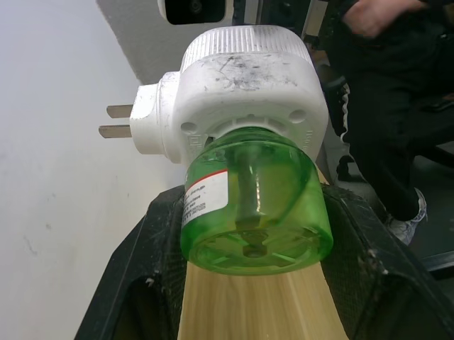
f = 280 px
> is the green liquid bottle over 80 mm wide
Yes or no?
No.
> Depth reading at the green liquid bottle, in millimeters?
The green liquid bottle appears at a camera distance of 63 mm.
